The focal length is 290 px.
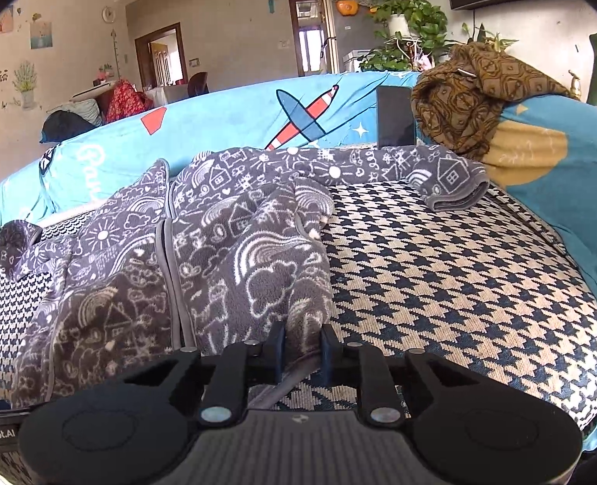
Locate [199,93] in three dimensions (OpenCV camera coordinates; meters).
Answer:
(-0.907, -1.390, 2.302)

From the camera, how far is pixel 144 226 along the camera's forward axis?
0.371 meters

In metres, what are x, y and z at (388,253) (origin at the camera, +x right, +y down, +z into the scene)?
(0.081, 0.009, 0.252)

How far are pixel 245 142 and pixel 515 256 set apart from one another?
494 mm

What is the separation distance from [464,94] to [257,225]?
0.311 metres

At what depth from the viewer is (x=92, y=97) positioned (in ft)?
4.971

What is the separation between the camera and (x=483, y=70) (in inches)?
10.10

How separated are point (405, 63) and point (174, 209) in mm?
1462

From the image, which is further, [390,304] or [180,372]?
[390,304]

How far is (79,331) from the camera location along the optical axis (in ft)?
0.569

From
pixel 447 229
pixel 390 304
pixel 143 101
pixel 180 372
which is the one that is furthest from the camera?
pixel 143 101

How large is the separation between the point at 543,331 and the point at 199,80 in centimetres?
284.7

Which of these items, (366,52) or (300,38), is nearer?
(366,52)

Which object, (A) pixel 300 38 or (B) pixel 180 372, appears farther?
(A) pixel 300 38

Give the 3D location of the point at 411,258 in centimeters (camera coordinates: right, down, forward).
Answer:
(9.9, 1.3, 24.1)

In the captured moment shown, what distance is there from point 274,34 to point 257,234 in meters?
4.504

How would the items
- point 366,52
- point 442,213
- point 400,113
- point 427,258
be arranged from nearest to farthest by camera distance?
point 427,258 → point 442,213 → point 400,113 → point 366,52

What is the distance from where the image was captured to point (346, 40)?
184.4 centimetres

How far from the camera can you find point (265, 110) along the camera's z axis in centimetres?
52.9

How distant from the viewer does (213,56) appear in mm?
3595

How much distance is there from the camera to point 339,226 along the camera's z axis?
11.94 inches

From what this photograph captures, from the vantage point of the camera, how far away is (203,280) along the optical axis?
0.744 ft

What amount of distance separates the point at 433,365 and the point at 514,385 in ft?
0.396
